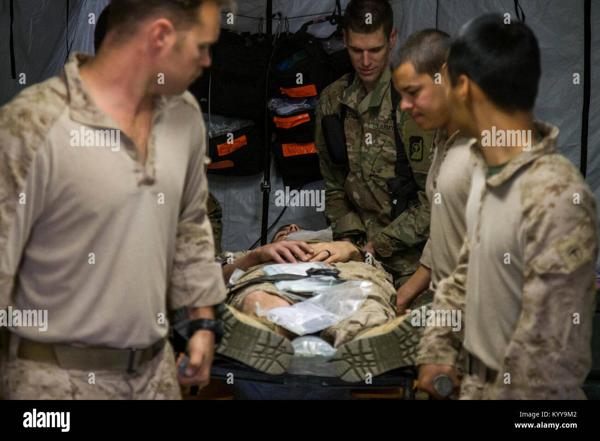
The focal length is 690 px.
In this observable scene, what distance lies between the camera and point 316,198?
3.61 metres

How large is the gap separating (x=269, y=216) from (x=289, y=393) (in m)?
1.05

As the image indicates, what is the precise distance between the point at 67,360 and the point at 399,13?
2.77 meters

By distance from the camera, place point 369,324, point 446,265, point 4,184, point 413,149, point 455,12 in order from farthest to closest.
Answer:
point 455,12, point 413,149, point 369,324, point 446,265, point 4,184

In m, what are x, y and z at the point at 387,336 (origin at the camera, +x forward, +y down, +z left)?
(1.88, 0.32, -0.24)

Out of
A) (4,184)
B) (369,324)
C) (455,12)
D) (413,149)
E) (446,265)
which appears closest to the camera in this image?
(4,184)

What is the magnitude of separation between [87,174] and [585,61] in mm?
2303

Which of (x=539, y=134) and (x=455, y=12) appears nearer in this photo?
(x=539, y=134)

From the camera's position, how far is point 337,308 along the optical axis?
7.42 ft

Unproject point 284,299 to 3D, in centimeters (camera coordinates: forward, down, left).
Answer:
(235, 27, 5)

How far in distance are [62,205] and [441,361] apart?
0.84 meters

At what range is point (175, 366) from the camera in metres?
1.43

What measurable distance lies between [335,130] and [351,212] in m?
0.38

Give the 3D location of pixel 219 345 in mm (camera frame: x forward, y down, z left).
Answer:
(1891, 344, 220)

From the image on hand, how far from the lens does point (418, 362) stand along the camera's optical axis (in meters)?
1.50

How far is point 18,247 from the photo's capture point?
46.3 inches

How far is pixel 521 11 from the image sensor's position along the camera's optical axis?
271 cm

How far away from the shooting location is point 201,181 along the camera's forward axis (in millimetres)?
1414

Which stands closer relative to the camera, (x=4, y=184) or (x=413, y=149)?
(x=4, y=184)

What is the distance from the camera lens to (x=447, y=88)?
1.41 m

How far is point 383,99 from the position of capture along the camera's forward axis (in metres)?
2.89

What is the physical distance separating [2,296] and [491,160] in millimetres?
934

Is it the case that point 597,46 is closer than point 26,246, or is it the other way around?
point 26,246
